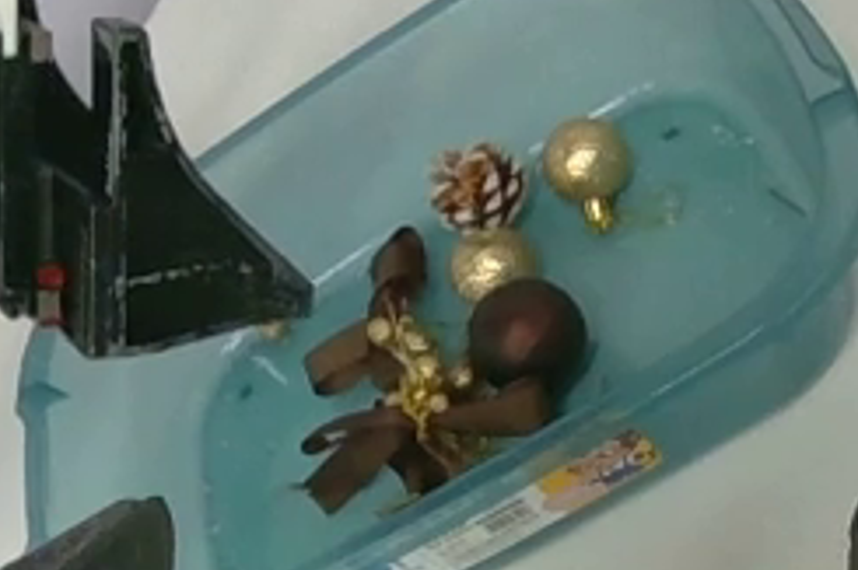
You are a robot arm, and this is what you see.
The true width of the dark bauble near 527,330 is 1.9 in.
The breadth of the gold bauble near 583,159 is about 1.5 in.
Measured in 3D, the distance from the dark bauble near 527,330 to the gold bauble near 583,159 is 3.6 in.
The gold bauble near 583,159 appears at a camera distance of 23.0 in.
